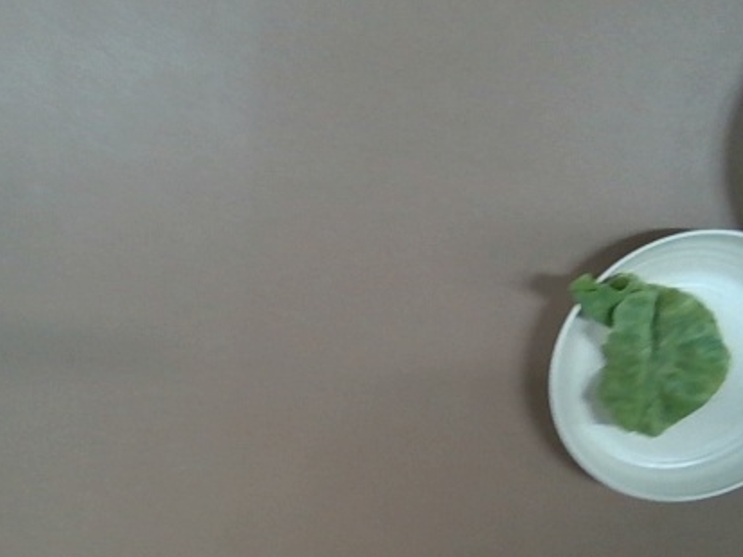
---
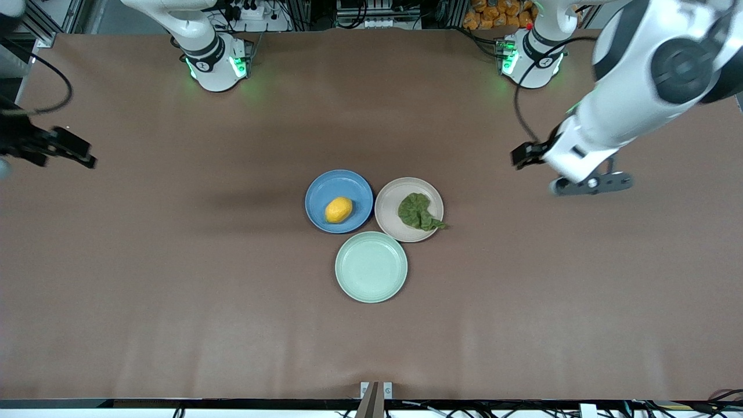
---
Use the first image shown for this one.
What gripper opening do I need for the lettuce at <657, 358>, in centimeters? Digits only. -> 8.2
